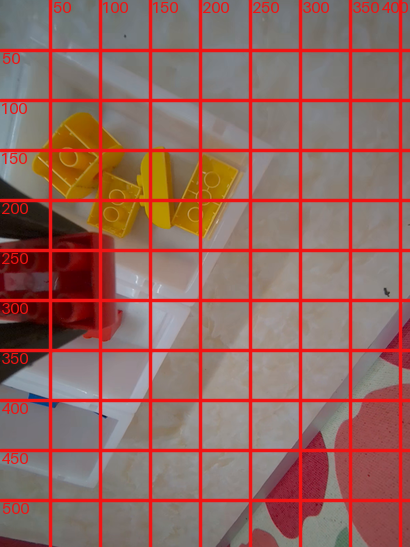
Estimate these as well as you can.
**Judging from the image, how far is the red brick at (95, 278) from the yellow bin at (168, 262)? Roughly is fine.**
15 cm

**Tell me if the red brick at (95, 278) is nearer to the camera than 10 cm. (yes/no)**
yes

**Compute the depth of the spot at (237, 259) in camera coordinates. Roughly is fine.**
25 cm

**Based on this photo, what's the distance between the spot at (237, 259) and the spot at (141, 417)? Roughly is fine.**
25 cm

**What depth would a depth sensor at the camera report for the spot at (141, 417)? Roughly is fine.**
32 cm

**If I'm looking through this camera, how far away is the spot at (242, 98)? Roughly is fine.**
20 cm

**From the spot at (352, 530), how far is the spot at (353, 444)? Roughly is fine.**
9 cm

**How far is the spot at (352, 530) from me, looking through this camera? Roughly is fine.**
26 cm

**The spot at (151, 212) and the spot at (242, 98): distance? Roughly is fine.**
12 cm

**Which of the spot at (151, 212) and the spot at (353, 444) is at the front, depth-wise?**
the spot at (151, 212)

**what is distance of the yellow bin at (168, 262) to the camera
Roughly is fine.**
22 cm

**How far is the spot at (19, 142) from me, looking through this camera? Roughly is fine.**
18 cm

